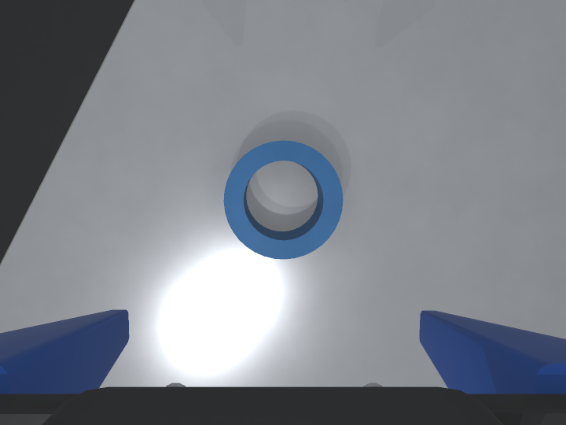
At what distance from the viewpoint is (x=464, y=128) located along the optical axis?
0.45 m

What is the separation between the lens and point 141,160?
447 mm

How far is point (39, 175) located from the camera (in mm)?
1308

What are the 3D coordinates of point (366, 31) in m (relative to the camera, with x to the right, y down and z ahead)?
(0.085, -0.184, 0.437)

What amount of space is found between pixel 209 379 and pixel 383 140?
32.4cm

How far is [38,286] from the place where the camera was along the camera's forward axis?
1.514 ft

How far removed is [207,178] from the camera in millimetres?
452

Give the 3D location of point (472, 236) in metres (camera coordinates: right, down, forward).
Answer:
(0.207, 0.026, 0.469)

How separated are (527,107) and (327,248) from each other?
0.841 feet

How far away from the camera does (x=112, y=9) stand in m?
1.25

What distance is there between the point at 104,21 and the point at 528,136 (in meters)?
1.21

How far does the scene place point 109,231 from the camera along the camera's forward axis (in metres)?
0.46

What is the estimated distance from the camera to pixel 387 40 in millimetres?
439

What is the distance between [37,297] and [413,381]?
0.43 m

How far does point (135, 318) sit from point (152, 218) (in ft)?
0.37

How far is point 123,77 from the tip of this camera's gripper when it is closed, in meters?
0.38

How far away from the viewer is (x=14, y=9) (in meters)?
1.24

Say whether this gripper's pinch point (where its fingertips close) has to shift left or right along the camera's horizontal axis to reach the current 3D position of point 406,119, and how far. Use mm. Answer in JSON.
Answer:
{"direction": "right", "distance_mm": 132}

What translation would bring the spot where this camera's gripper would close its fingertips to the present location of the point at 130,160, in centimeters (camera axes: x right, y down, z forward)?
(-15.5, -9.1, 30.4)

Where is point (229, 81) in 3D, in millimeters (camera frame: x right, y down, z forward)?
(-55, -134, 440)

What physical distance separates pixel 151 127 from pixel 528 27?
401 mm
